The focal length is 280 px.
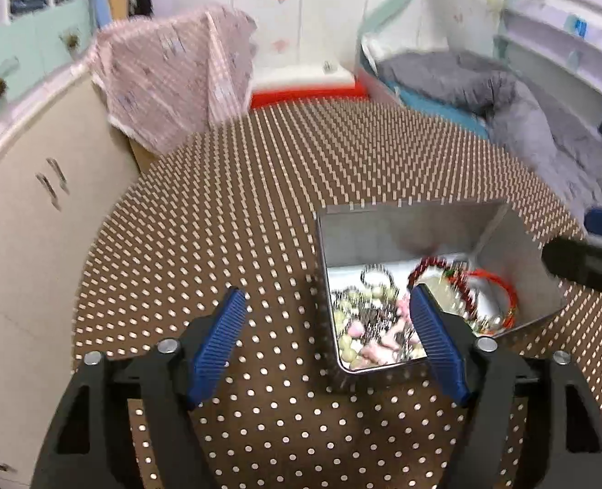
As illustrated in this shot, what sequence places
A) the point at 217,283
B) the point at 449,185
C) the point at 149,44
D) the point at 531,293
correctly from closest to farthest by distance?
the point at 531,293, the point at 217,283, the point at 449,185, the point at 149,44

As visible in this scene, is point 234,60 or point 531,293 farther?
point 234,60

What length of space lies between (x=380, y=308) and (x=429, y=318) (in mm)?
95

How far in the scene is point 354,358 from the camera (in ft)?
0.540

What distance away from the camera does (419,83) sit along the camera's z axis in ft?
3.532

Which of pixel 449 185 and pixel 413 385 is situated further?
pixel 449 185

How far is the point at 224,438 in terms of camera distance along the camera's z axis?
135 mm

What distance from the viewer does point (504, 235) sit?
167mm

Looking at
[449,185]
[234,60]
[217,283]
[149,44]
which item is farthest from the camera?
[234,60]

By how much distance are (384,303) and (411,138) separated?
242 millimetres

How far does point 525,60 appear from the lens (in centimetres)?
115.1

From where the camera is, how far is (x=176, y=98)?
33.02 inches

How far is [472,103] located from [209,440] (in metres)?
1.337

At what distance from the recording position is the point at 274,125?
347 mm

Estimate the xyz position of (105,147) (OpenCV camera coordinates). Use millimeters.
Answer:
(-725, -328, 805)

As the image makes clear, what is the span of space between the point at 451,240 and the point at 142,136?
1.114 meters

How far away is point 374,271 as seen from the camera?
0.674 ft

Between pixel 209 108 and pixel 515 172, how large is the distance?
912mm

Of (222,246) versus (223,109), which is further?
(223,109)

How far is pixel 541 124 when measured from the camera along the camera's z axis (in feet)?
2.020

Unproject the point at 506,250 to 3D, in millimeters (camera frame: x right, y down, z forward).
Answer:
(148, 8, 166)

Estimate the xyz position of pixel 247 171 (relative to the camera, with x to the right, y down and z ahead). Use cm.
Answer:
(-5.7, -7.5, 28.6)

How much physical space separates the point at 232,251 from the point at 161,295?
0.225 ft
